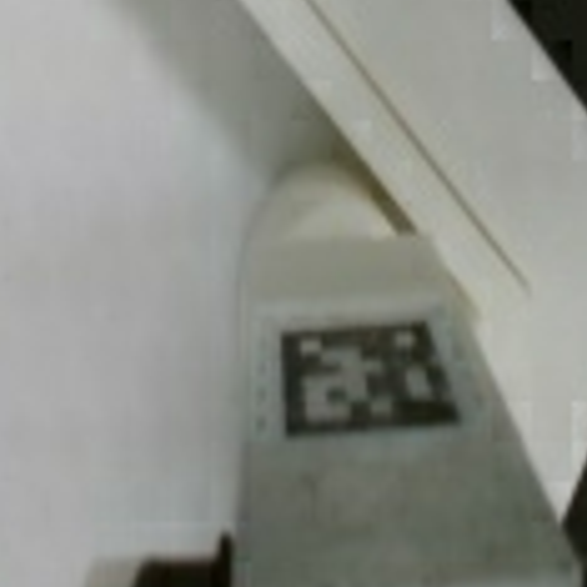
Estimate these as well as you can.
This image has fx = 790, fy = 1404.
Depth estimate for the spot at pixel 343,17, please. 130 mm or so.
depth from camera for the spot at pixel 112,52 152 mm, roughly.
Let me know whether the spot at pixel 112,428 is farther from the camera than 110 mm. Yes or no? Yes
Kindly provide the distance between the spot at pixel 112,428 and the spot at pixel 188,112. My estimate is 39 mm.
Estimate the camera's range to the spot at pixel 228,173. Its depth is about 158 mm.
What is the depth value of the spot at pixel 454,228? It's about 137 mm away.
How much distance lies between the spot at pixel 228,173 and the spot at pixel 112,52, point to point? About 25 mm.
Can you tell how far the spot at pixel 534,418 is from the camera? It's 144 mm away.
